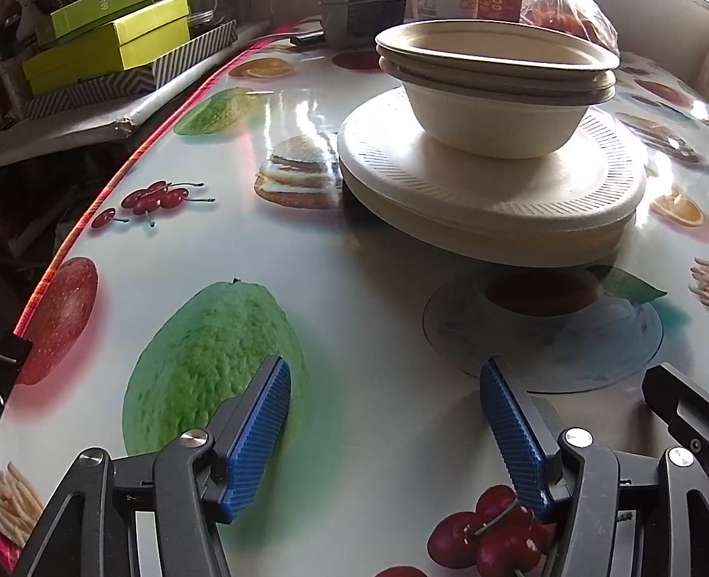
* **farther object (point (300, 518) | point (480, 165)):** point (480, 165)
* **point (165, 244) distance from viewpoint:** 17.7 centimeters
* **point (174, 466) z distance from camera:** 6.8 centimeters
* **camera depth of point (267, 181):** 20.6 centimeters
